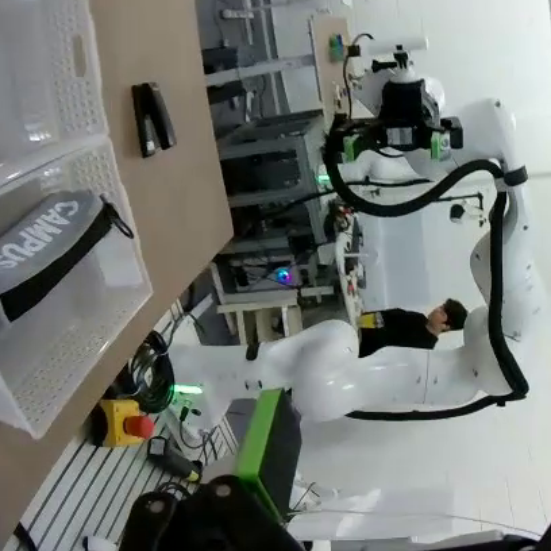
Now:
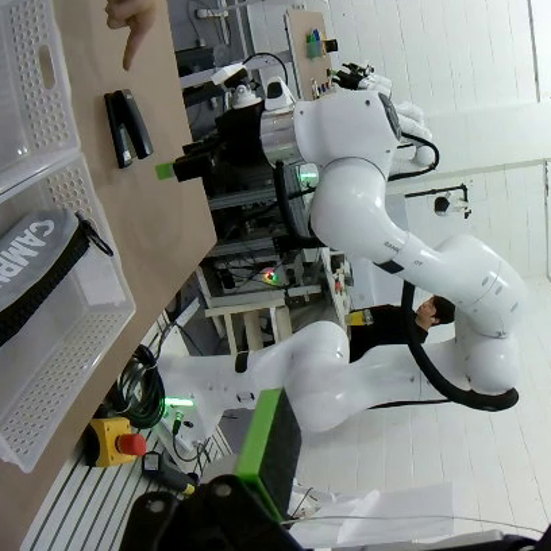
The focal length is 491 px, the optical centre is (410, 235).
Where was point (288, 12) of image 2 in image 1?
[312, 16]
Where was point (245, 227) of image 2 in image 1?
[261, 226]
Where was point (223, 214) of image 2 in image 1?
[240, 212]
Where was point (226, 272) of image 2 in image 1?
[240, 269]
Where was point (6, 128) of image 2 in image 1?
[36, 112]
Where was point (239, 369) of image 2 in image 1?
[250, 357]
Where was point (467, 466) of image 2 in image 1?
[471, 474]
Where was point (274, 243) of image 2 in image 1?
[289, 243]
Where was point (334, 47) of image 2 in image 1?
[356, 53]
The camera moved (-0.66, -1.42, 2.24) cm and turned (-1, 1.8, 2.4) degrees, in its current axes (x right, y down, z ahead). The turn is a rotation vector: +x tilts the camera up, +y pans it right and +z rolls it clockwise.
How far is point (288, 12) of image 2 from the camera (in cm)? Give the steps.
Same point in image 1: (312, 16)
Lens distortion: too large to triangulate
Depth ≈ 220.3 cm
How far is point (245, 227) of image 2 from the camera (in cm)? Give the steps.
Same point in image 1: (261, 226)
Lens distortion: too large to triangulate
Depth ≈ 277.7 cm
